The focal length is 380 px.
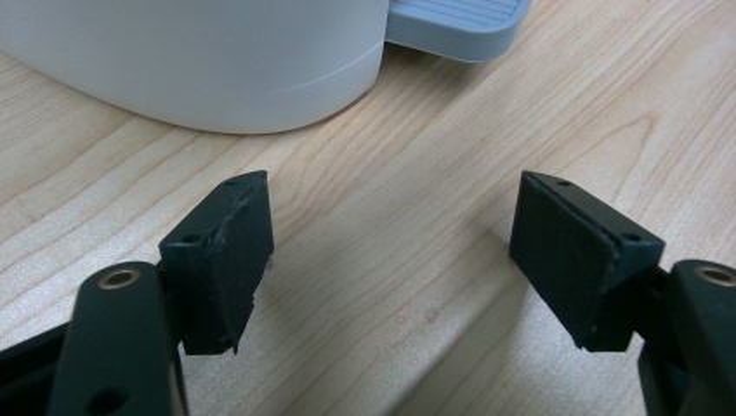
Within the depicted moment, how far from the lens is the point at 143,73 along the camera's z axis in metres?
0.10

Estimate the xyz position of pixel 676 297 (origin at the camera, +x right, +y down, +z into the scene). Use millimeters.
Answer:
(51, 15, 62)

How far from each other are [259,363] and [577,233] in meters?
0.08

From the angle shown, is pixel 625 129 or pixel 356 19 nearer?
pixel 356 19

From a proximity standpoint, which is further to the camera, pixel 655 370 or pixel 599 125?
pixel 599 125

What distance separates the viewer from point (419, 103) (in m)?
0.13

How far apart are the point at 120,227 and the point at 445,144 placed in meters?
0.10

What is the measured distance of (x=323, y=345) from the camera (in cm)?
9.5

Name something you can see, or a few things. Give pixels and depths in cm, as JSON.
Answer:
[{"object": "pedal", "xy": [455, 26], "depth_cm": 10.3}]

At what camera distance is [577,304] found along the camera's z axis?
0.07m

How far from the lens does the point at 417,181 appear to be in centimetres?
11.6

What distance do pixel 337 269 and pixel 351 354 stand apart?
0.02m

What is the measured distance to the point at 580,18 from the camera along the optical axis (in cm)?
15.1

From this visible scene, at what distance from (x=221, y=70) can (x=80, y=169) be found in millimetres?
60

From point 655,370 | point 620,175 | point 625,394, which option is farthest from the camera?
point 620,175

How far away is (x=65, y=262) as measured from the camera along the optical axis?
0.337 ft

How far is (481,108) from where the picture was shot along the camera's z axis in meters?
0.13

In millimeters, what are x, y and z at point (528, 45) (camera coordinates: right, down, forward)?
(61, -62, 143)
